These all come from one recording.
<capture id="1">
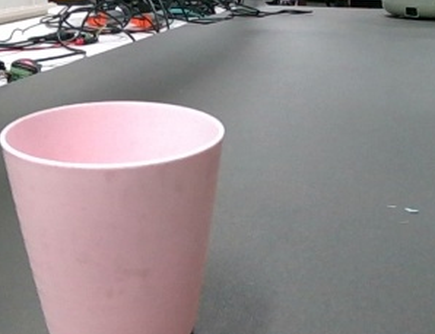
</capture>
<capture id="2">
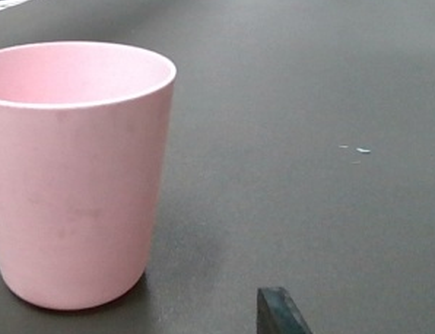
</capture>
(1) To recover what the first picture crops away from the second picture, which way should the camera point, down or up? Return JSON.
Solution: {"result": "down"}
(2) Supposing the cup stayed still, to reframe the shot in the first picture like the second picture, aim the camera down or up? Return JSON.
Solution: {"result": "down"}
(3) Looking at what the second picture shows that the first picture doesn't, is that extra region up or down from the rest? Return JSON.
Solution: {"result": "down"}
